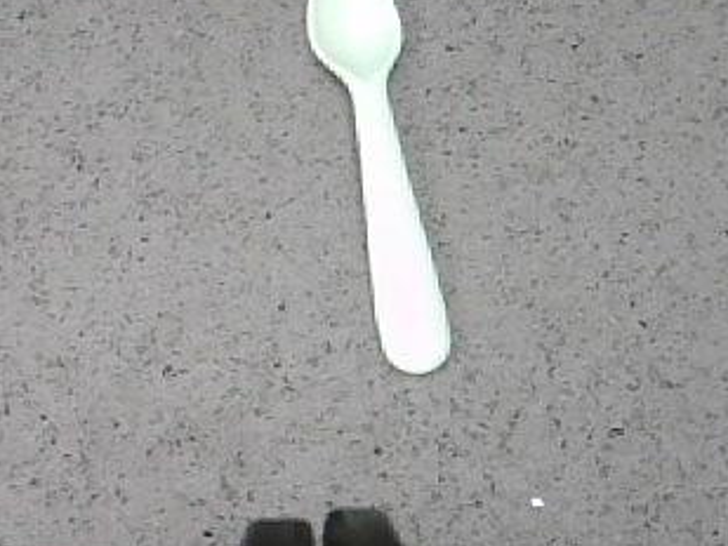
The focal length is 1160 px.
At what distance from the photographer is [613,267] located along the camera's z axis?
37.8 cm

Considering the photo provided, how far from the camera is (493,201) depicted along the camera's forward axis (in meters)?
0.385

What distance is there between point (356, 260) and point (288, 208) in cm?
2.9

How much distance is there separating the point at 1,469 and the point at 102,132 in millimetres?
117

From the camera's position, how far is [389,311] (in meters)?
0.357

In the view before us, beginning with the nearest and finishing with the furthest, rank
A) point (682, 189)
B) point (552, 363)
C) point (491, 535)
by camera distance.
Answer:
point (491, 535), point (552, 363), point (682, 189)

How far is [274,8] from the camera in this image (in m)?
0.413

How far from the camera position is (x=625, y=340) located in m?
0.367

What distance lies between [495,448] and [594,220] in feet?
0.285

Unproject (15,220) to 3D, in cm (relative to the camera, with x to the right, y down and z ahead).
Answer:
(-11.0, -1.7, 36.6)

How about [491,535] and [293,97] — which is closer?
[491,535]

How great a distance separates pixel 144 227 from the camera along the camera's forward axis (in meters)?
0.369

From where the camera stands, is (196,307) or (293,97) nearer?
(196,307)

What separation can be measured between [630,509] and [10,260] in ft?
0.661

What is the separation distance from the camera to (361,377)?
0.353m

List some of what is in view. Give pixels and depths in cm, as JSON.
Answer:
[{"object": "spoon", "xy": [382, 191], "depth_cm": 37.2}]

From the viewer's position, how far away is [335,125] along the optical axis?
39.2 centimetres

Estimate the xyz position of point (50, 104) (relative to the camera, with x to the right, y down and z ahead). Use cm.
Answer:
(-10.4, -5.6, 38.7)
